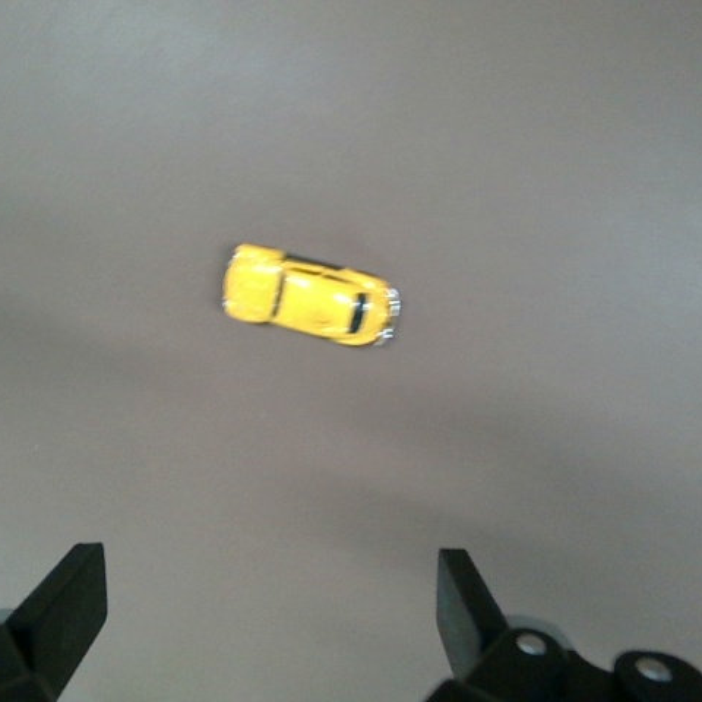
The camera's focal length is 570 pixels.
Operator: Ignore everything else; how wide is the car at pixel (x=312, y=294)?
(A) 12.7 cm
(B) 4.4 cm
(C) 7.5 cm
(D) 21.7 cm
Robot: B
